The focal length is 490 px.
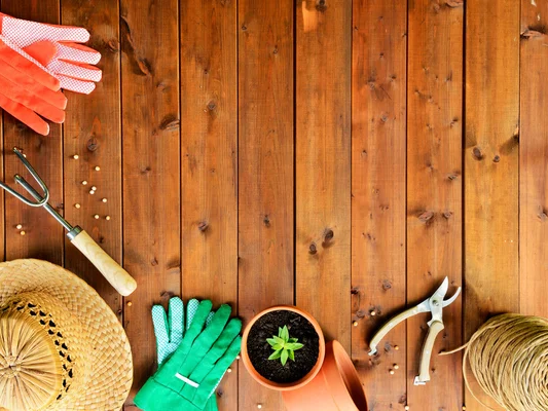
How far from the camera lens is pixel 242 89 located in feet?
3.57

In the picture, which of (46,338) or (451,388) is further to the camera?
(451,388)

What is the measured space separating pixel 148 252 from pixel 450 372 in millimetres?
739

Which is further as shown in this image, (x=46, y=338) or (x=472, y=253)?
(x=472, y=253)

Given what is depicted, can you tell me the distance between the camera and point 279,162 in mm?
1093

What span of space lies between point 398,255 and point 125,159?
649mm

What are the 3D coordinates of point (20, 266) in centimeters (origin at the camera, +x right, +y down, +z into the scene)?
(-53, 13, 102)

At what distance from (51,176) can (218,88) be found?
42 centimetres

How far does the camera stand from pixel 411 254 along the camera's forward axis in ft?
3.61

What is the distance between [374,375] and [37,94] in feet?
3.15

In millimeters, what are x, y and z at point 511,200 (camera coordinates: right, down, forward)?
(543, -11, 1102)

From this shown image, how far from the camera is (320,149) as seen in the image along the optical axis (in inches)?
43.1

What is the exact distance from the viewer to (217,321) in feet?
3.50

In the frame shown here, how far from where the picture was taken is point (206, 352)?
1061 millimetres

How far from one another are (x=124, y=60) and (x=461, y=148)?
78cm

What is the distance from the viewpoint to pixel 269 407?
1.09 meters

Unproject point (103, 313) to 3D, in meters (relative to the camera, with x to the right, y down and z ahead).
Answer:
(-0.35, 0.22, 1.01)

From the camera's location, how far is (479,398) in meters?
1.10

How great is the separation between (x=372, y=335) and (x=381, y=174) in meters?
0.37

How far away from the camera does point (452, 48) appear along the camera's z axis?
43.2 inches
